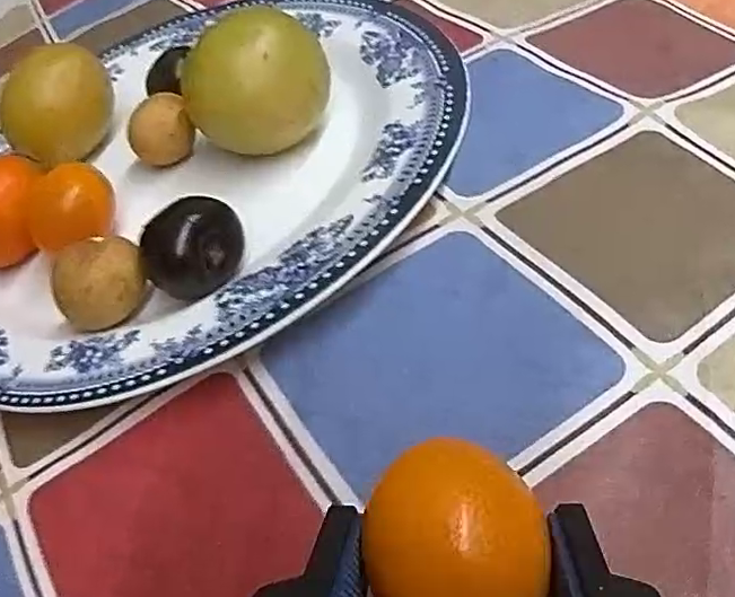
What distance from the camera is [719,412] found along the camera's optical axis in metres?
0.140

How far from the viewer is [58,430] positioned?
0.587 feet

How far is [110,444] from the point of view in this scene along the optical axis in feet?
0.563

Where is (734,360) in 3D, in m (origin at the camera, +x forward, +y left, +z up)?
(0.148, -0.086, -0.014)

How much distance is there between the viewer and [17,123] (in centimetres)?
24.0

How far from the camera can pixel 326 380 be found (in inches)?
6.68

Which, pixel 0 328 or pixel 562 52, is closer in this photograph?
pixel 0 328

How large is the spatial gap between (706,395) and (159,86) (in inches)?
8.83

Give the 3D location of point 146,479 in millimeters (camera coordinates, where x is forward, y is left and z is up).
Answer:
(162, 56, -44)

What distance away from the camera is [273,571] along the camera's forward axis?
0.140 meters

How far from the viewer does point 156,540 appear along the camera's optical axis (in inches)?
5.93

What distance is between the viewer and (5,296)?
0.215m

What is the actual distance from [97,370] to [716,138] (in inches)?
7.77

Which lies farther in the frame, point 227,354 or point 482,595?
point 227,354

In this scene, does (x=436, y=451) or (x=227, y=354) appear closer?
(x=436, y=451)

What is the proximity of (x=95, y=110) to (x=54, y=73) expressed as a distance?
0.074 ft

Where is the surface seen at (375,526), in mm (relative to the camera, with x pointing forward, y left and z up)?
(108, -1, -36)

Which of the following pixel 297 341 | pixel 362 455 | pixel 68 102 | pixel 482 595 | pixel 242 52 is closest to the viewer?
pixel 482 595

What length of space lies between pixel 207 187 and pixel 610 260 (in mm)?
132

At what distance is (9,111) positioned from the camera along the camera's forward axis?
9.47 inches

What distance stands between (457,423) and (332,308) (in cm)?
5.0

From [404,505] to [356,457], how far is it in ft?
0.163

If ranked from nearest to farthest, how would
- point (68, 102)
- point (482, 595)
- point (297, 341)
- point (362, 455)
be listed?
point (482, 595) → point (362, 455) → point (297, 341) → point (68, 102)
